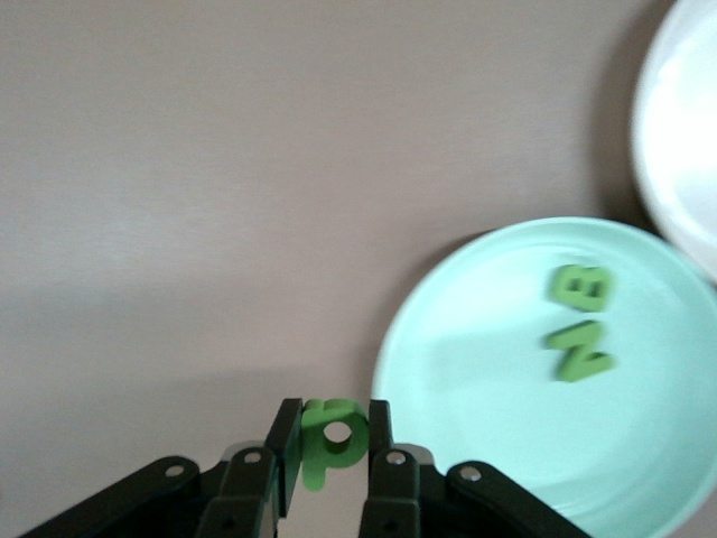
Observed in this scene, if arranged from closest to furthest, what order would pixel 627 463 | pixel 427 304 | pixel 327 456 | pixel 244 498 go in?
pixel 244 498 < pixel 327 456 < pixel 427 304 < pixel 627 463

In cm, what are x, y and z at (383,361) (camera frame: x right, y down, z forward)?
(1.1, 4.6, 22.7)

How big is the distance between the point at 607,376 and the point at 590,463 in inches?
2.19

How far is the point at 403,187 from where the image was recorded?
0.811ft

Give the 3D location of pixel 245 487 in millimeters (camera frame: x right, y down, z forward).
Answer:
(-28, 51, 103)

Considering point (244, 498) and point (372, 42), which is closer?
point (244, 498)

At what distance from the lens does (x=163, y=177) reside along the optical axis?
0.245 m

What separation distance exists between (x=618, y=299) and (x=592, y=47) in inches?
5.61

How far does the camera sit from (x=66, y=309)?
253 mm

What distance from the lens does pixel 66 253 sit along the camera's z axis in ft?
0.819

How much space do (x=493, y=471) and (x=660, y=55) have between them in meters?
0.224

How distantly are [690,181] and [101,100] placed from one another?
0.333m

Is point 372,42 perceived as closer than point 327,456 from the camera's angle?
No

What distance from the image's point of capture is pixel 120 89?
0.240 m

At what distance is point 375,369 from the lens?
0.258 meters

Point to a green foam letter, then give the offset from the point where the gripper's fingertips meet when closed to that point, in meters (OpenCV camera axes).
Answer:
[329, 438], offset (-0.002, 0.001, 0.001)

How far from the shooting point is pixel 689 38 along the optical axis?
0.752 ft

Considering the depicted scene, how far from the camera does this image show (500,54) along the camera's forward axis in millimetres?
240
